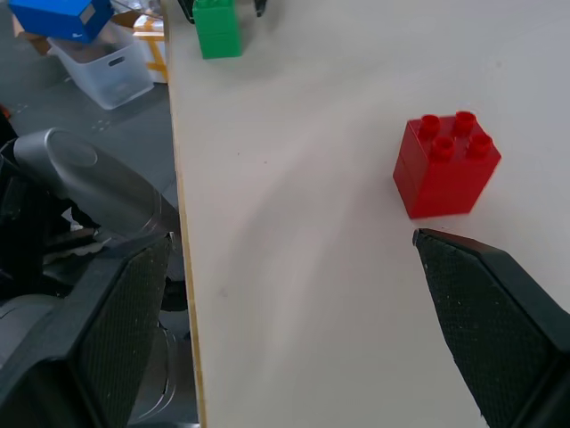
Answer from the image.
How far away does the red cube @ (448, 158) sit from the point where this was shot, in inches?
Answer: The depth is 5.9 inches.
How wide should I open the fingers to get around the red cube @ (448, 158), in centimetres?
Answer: That'd be about 4.9 centimetres.
